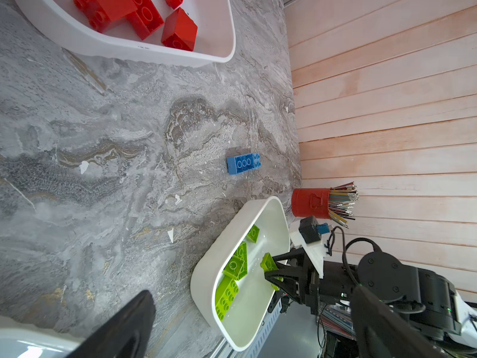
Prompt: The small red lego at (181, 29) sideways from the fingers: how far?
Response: Close to 90 mm to the left.

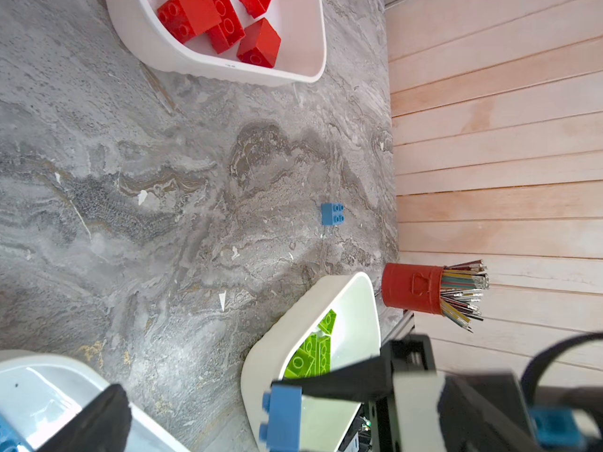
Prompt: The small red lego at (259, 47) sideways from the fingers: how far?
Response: Close to 20 mm to the left.

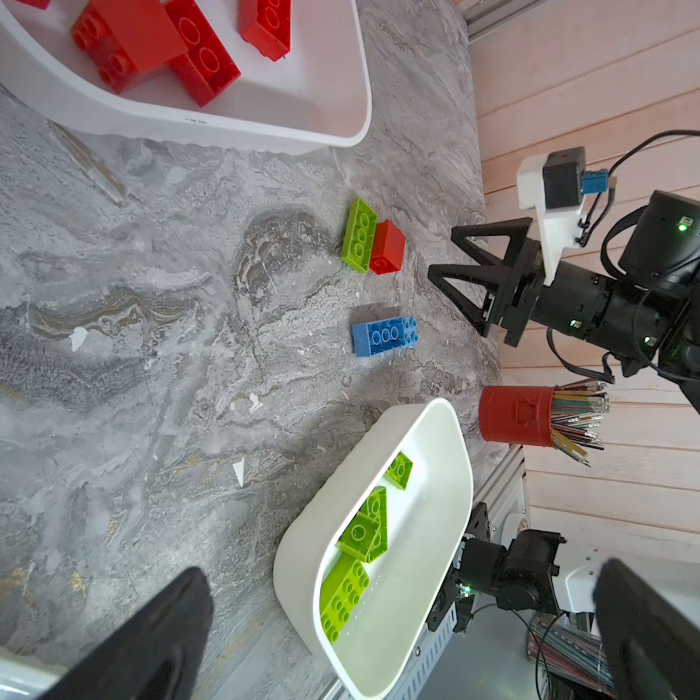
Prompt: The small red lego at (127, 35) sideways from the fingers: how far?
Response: Close to 142 mm to the left.

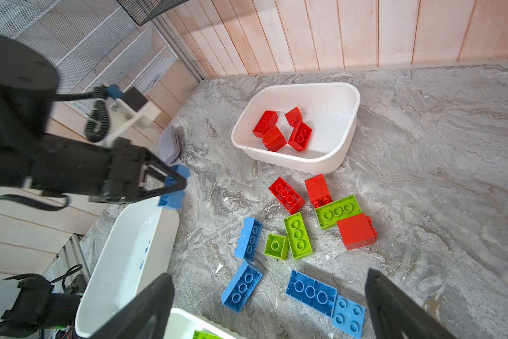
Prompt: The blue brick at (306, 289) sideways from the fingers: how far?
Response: Close to 55 mm to the right.

